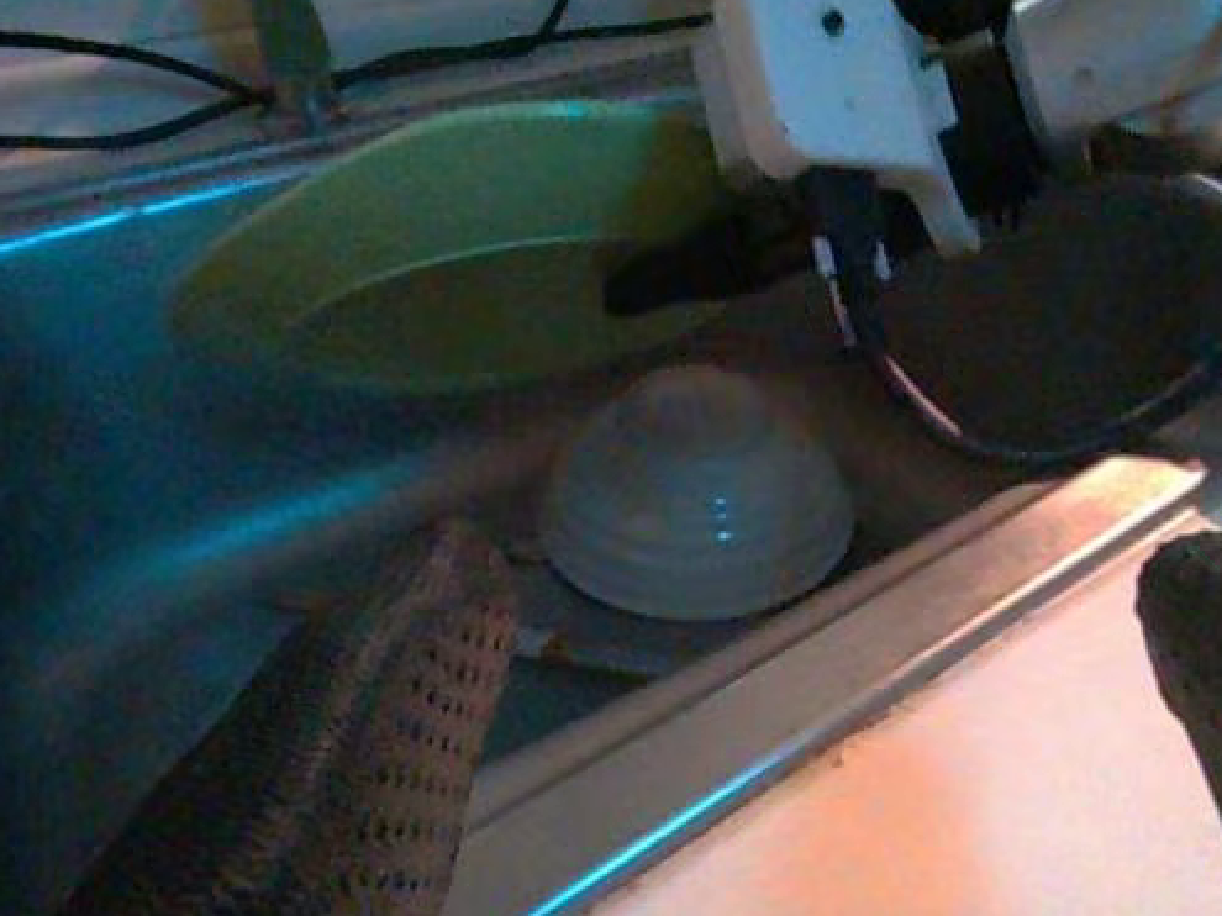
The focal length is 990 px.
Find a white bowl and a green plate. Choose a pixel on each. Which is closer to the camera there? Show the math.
White bowl: pixel (694, 504), depth ≈ 45.5 cm
Green plate: pixel (443, 258), depth ≈ 25.6 cm
Comparison: 25.6 < 45.5
Closer to the camera: green plate
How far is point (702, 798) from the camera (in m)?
0.153
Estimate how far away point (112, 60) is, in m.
0.430
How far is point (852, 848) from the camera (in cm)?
15.0
